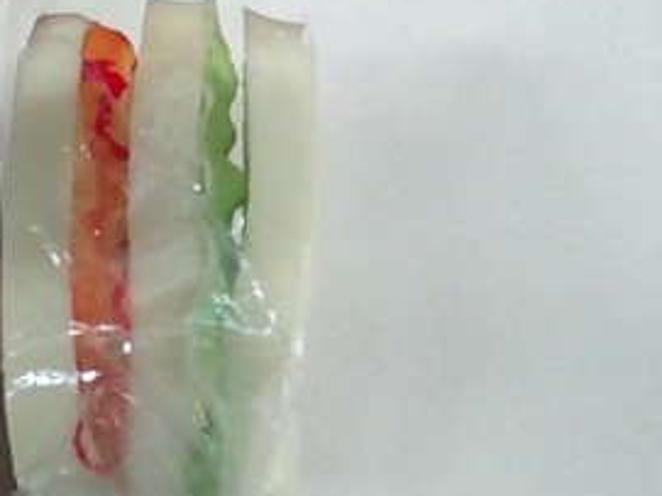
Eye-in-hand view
Work out how far the spot at (96, 72) is from the camera's viewpoint. I need it in millimeters. Format: JSON
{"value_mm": 167}

I need the actual distance from the spot at (599, 123) to the spot at (377, 96), not the on-screen one. I need it in millimeters. Format: JSON
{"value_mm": 62}

How much is the distance from the spot at (96, 72) to the spot at (565, 135) (millimeters)? Format: JSON
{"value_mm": 148}

Calculate the distance from the spot at (450, 81) to the spot at (416, 401). I need it in millimeters. Format: JSON
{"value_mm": 96}

